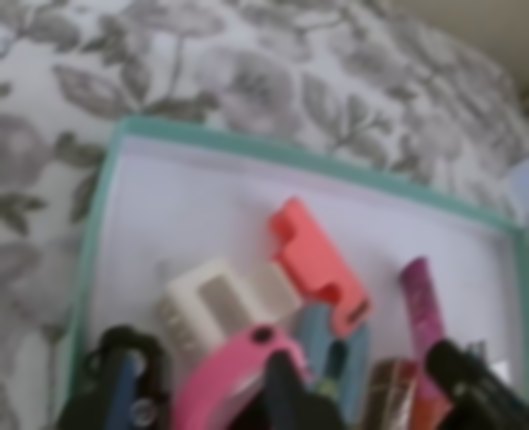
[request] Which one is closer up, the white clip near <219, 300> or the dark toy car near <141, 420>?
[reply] the dark toy car
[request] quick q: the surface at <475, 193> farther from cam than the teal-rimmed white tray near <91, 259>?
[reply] yep
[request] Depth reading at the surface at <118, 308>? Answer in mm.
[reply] 170 mm
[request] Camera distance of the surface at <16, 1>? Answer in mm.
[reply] 215 mm
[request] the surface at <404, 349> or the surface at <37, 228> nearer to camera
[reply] the surface at <37, 228>
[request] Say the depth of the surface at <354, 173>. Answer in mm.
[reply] 223 mm
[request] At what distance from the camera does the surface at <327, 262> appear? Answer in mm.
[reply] 196 mm
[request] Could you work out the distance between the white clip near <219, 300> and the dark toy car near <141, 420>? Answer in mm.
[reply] 58 mm
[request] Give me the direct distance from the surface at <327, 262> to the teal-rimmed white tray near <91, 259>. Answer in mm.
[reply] 108 mm
